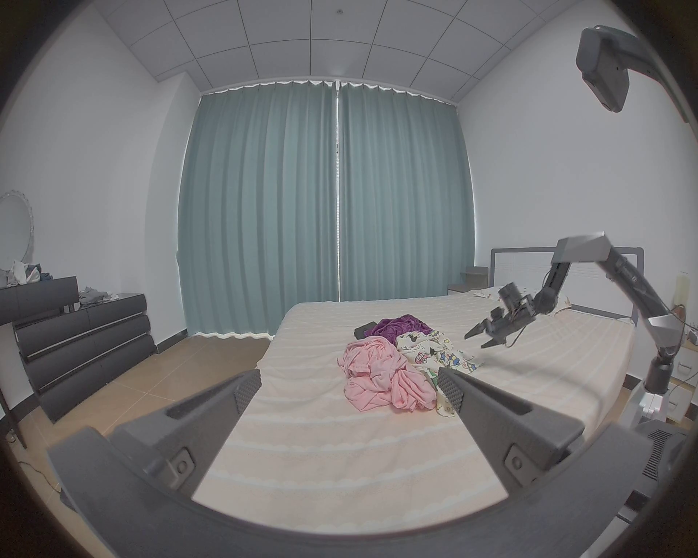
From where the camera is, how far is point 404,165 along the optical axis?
1.780 meters

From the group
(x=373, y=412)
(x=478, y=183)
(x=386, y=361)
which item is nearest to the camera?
(x=373, y=412)

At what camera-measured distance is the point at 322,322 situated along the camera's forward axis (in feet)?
3.354

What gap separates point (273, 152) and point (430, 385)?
2148 mm

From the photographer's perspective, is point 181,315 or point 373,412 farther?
point 181,315

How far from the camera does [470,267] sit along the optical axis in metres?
2.016

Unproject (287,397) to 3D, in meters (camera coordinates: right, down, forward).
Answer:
(-0.153, 0.304, 0.420)

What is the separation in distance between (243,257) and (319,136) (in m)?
1.446

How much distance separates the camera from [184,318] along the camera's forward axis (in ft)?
5.369

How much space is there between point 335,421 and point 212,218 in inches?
79.75

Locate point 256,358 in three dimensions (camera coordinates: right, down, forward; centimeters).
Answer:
(-73.8, 64.8, 137.1)

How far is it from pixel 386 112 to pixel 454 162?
994mm

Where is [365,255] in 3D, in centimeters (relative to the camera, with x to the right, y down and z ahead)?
(17.7, -22.2, 182.4)

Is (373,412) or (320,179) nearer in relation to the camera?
(373,412)

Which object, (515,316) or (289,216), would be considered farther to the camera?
(289,216)

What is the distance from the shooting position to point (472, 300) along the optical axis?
1352 mm

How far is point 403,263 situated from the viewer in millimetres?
1885

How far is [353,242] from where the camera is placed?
5.870 ft

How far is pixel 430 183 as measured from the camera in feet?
6.046

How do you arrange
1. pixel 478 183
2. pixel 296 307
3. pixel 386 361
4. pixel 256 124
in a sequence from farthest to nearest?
pixel 478 183 > pixel 256 124 > pixel 296 307 > pixel 386 361

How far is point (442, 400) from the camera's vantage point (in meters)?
0.342

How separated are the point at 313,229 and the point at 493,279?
1.926m

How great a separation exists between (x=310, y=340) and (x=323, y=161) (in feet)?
5.482
